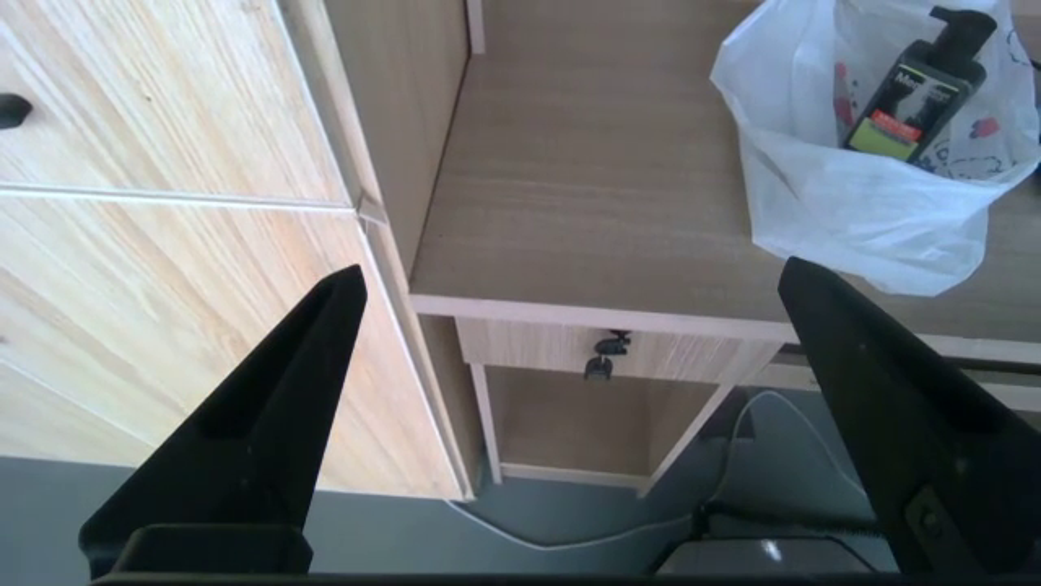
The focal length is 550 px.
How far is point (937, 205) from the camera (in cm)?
35.4
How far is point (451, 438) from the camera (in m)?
0.698
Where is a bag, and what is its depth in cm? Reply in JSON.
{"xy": [875, 217], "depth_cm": 36.9}
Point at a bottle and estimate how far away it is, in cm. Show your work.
Pixel: (937, 74)
Endpoints: (895, 66), (957, 110)
Size in pixels = sqrt((957 - 895)**2 + (110 - 66)**2) = 76 px
True size ~ 5.8 cm
Distance = focal length * true size / size in pixels = 550 * 5.8 / 76 = 42.0 cm
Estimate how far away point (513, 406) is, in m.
0.969
